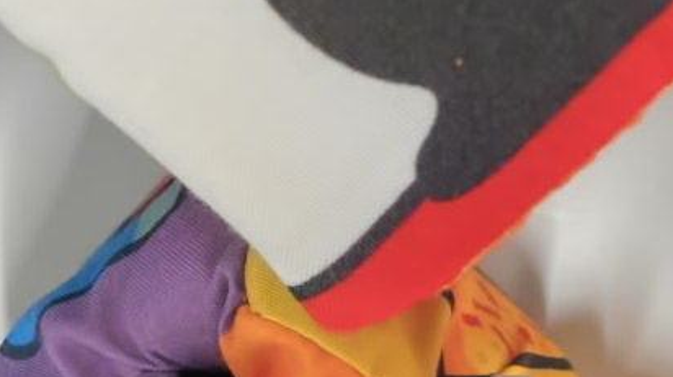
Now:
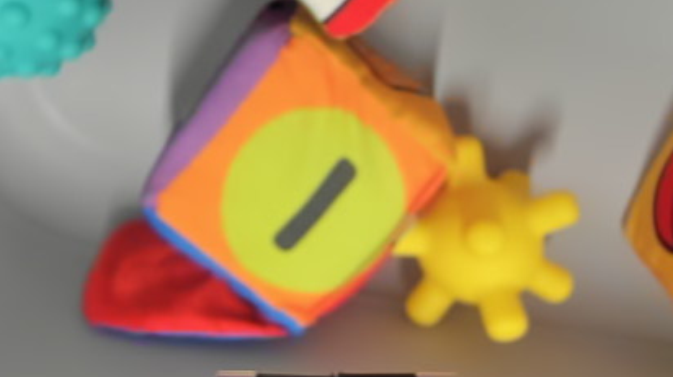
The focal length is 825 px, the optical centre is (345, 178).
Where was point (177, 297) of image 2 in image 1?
out of view
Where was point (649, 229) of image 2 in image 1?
out of view
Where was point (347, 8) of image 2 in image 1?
[370, 261]
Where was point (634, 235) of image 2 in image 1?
out of view
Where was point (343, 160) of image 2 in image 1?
out of view
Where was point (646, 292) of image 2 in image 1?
out of view
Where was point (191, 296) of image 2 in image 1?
out of view
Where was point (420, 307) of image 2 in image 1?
out of view
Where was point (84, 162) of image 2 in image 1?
out of view
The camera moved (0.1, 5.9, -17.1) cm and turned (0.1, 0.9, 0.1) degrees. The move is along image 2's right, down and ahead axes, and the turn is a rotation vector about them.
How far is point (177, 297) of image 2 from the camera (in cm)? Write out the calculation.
Match in image 1: out of view, so can't triangulate
Depth by eye: about 29.0 cm
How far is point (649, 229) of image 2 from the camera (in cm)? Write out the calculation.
Match in image 1: out of view, so can't triangulate
Depth by eye: about 32.6 cm
